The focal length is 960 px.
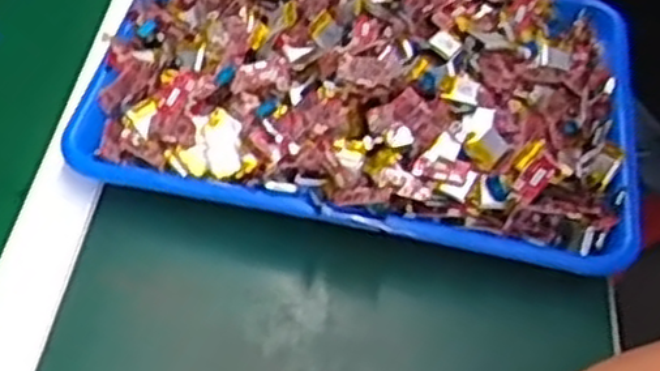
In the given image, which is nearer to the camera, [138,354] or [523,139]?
[138,354]

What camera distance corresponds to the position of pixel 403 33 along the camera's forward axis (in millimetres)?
598

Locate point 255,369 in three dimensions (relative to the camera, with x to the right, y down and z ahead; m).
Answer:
(-0.039, 0.094, 0.492)

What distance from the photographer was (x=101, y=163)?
53.9 centimetres

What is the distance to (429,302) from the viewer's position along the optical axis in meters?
0.525

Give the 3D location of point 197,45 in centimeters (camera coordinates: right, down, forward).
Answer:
(-8.3, -8.8, 59.5)

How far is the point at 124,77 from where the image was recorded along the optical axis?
0.578 m

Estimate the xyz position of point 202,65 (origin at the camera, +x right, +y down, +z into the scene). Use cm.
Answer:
(-7.9, -7.5, 59.2)

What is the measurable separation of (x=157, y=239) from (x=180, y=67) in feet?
0.382

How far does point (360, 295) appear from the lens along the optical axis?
525 mm

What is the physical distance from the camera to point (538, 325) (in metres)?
0.522

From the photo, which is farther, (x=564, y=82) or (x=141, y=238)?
(x=564, y=82)

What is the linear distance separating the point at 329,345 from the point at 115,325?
0.113 metres

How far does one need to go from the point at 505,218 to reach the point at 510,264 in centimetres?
2.5

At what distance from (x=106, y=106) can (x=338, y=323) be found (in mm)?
194

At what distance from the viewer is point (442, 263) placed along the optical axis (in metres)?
0.528

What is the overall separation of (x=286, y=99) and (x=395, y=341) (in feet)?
0.517

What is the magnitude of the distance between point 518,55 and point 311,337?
20.8 centimetres

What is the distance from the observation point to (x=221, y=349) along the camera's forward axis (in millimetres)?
496

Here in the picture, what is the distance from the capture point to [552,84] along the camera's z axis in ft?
1.851
